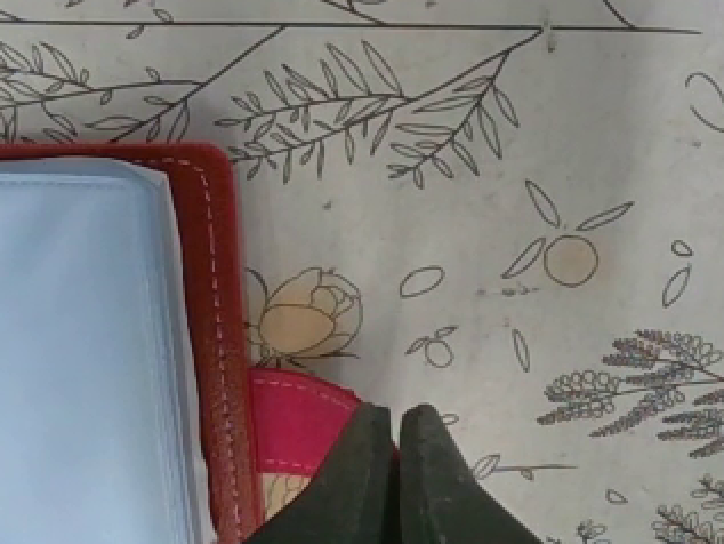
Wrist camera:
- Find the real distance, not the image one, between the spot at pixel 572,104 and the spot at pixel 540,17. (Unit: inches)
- 0.6 inches
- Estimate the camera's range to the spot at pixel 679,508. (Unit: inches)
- 7.2 inches
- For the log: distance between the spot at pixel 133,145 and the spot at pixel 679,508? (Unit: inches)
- 4.7 inches
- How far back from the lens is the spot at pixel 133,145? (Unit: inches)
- 6.5 inches
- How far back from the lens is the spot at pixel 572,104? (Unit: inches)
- 6.2 inches
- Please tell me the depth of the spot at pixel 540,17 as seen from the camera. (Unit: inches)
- 6.0 inches
